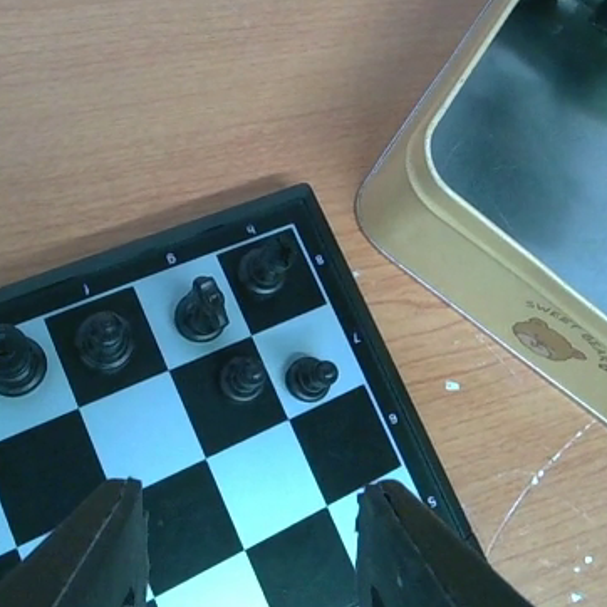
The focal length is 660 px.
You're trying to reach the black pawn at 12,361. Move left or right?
left
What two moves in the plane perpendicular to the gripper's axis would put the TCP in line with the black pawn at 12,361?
7.1 centimeters left, 3.0 centimeters down
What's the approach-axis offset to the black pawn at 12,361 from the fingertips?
9.2 centimeters
